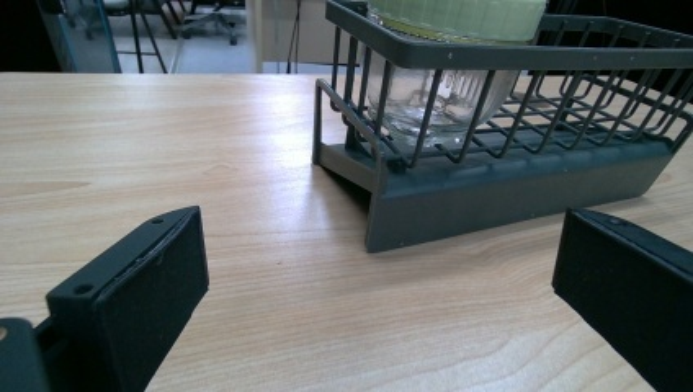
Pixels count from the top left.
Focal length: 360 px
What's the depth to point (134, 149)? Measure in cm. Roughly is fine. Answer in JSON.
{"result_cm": 24}
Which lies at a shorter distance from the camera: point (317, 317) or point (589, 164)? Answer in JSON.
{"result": "point (317, 317)"}
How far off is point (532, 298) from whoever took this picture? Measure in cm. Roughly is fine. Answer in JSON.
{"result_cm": 17}
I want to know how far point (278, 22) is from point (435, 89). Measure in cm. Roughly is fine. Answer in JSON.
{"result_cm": 143}
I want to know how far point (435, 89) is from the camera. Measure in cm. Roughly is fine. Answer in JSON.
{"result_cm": 15}
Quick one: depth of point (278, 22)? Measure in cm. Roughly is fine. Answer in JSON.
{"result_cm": 138}
